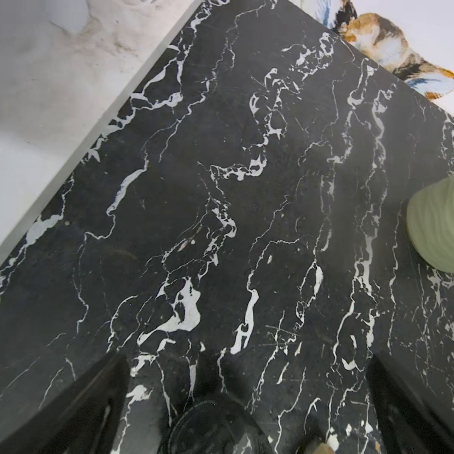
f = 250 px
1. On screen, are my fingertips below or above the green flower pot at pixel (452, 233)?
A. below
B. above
A
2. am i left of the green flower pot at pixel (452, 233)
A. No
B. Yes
B
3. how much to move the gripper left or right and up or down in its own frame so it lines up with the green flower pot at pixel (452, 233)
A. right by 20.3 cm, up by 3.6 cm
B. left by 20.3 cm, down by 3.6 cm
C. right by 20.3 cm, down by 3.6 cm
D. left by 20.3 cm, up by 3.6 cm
C
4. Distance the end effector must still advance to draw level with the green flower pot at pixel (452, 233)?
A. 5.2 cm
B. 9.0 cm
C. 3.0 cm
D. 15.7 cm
D
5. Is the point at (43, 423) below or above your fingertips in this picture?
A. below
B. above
A
